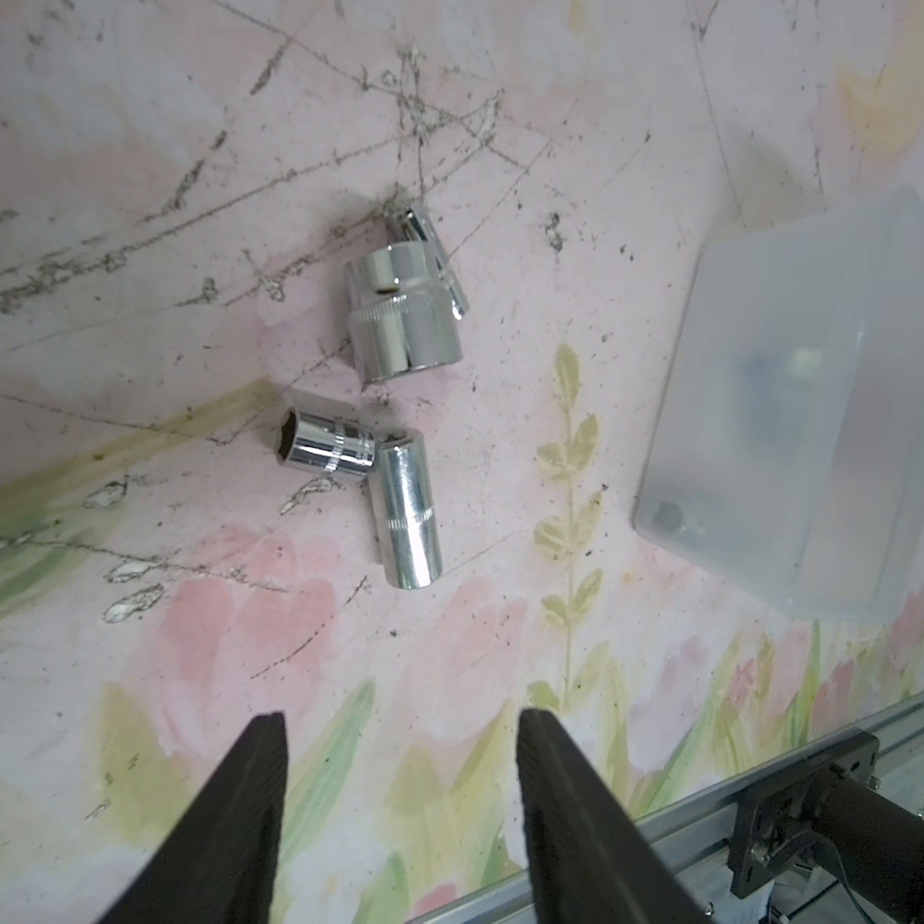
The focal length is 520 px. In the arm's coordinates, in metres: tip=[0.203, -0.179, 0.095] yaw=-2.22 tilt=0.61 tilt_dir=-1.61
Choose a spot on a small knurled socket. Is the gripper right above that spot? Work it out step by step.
Small knurled socket: at (324, 447)
Going straight down, the gripper lands at: (274, 587)
Gap right in the image ≈ 0.010 m
Gap up in the image ≈ 0.043 m
Image right, in the arm's axes = (cos(yaw), sin(yaw)) = (cos(-2.22), sin(-2.22)) = (-0.605, -0.797)
Image up, in the arm's axes = (-sin(yaw), cos(yaw)) = (0.797, -0.605)
Move = gap right * image right + gap up * image up = 0.010 * (-0.605, -0.797) + 0.043 * (0.797, -0.605) = (0.028, -0.034) m
Goal = tip + move = (0.203, -0.179) + (0.028, -0.034) = (0.231, -0.213) m
Distance to move = sqrt(0.028^2 + (-0.034)^2) = 0.044 m
Lined up (within 0.02 m)? 0.044 >= 0.02, so no
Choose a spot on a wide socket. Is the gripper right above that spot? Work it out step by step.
Wide socket: at (405, 327)
Going straight down, the gripper lands at: (274, 587)
Gap right in the image ≈ 0.029 m
Gap up in the image ≈ 0.074 m
Image right, in the arm's axes = (cos(yaw), sin(yaw)) = (cos(-2.22), sin(-2.22)) = (-0.605, -0.797)
Image up, in the arm's axes = (-sin(yaw), cos(yaw)) = (0.797, -0.605)
Move = gap right * image right + gap up * image up = 0.029 * (-0.605, -0.797) + 0.074 * (0.797, -0.605) = (0.041, -0.068) m
Goal = tip + move = (0.203, -0.179) + (0.041, -0.068) = (0.244, -0.247) m
Distance to move = sqrt(0.041^2 + (-0.068)^2) = 0.079 m
Lined up (within 0.02 m)? 0.079 >= 0.02, so no
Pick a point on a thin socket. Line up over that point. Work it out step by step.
Thin socket: at (432, 238)
Going straight down, the gripper lands at: (274, 587)
Gap right in the image ≈ 0.047 m
Gap up in the image ≈ 0.101 m
Image right, in the arm's axes = (cos(yaw), sin(yaw)) = (cos(-2.22), sin(-2.22)) = (-0.605, -0.797)
Image up, in the arm's axes = (-sin(yaw), cos(yaw)) = (0.797, -0.605)
Move = gap right * image right + gap up * image up = 0.047 * (-0.605, -0.797) + 0.101 * (0.797, -0.605) = (0.052, -0.099) m
Goal = tip + move = (0.203, -0.179) + (0.052, -0.099) = (0.255, -0.278) m
Distance to move = sqrt(0.052^2 + (-0.099)^2) = 0.112 m
Lined up before the move (within 0.02 m)? 0.112 >= 0.02, so no
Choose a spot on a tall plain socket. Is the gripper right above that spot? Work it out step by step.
Tall plain socket: at (405, 512)
Going straight down, the gripper lands at: (274, 587)
Gap right in the image ≈ 0.036 m
Gap up in the image ≈ 0.021 m
Image right, in the arm's axes = (cos(yaw), sin(yaw)) = (cos(-2.22), sin(-2.22)) = (-0.605, -0.797)
Image up, in the arm's axes = (-sin(yaw), cos(yaw)) = (0.797, -0.605)
Move = gap right * image right + gap up * image up = 0.036 * (-0.605, -0.797) + 0.021 * (0.797, -0.605) = (-0.005, -0.041) m
Goal = tip + move = (0.203, -0.179) + (-0.005, -0.041) = (0.198, -0.220) m
Distance to move = sqrt((-0.005)^2 + (-0.041)^2) = 0.041 m
Lined up (within 0.02 m)? 0.041 >= 0.02, so no
